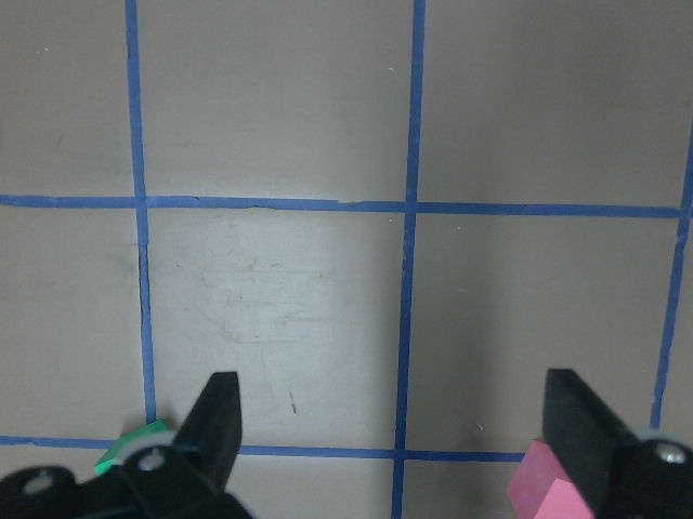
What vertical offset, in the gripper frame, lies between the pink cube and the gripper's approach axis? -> down by 0.22 m
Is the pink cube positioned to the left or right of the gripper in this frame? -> right
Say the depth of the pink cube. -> 0.43 m
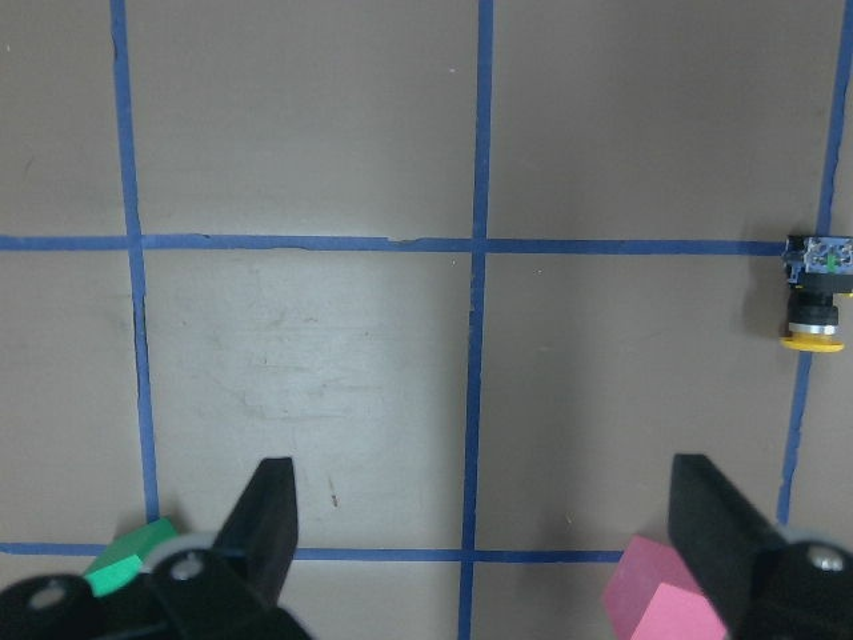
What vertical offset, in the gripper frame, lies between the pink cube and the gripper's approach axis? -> down by 0.20 m
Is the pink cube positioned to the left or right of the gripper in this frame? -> right
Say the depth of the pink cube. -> 0.42 m
